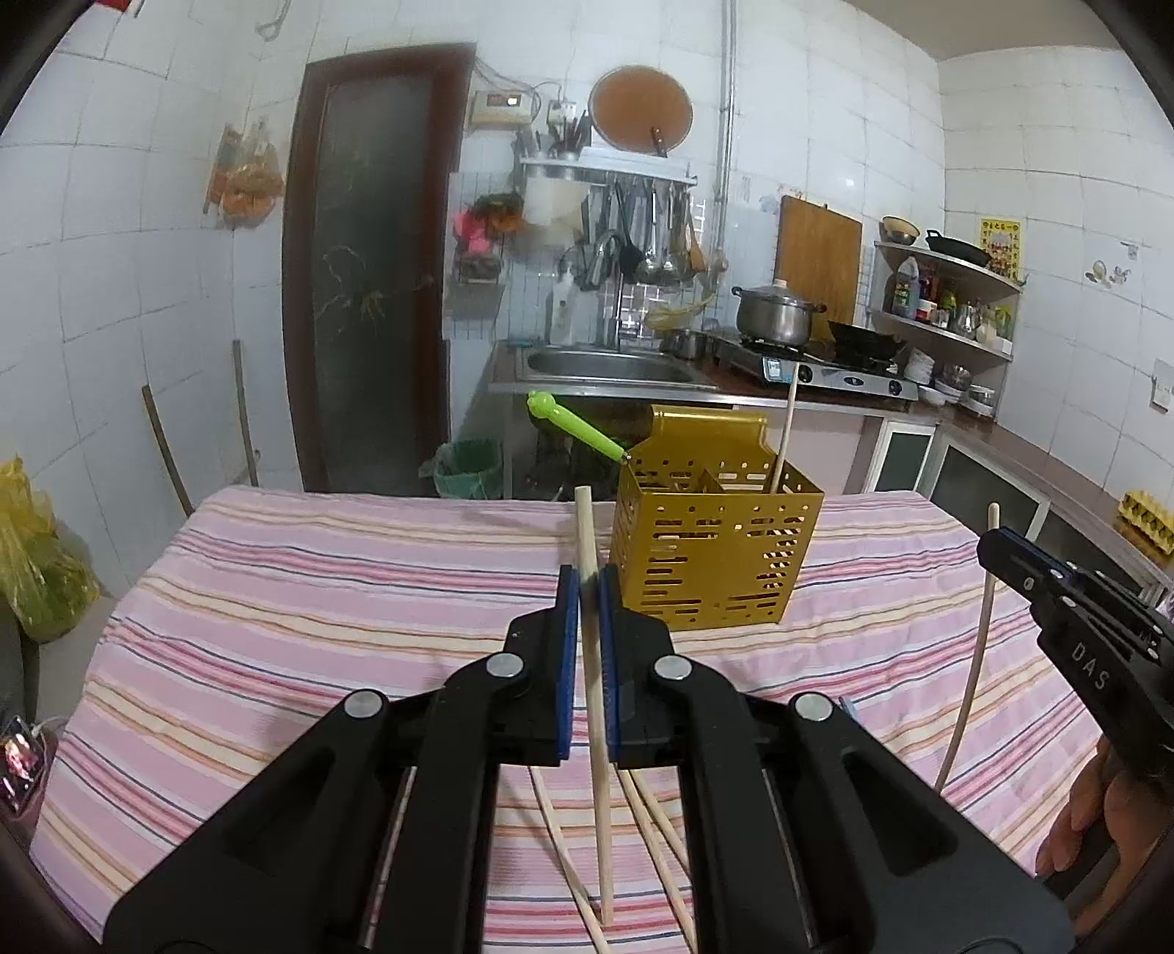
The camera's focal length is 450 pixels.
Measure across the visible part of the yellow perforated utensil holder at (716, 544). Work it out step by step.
Real size ≈ 18.5 cm
Edges: (702, 629), (731, 409)
Size in pixels = √((731 - 702)² + (629 - 409)²) = 222 px
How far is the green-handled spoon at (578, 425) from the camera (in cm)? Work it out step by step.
Real size ≈ 8.4 cm
Edges: (527, 397), (626, 452)
Size in pixels = √((626 - 527)² + (452 - 397)²) = 113 px
Depth = focal length · real size / size in pixels = 450 · 8.4 / 113 = 33.5 cm
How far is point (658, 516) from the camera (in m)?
0.305
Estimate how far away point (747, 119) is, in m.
1.258
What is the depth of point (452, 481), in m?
1.283
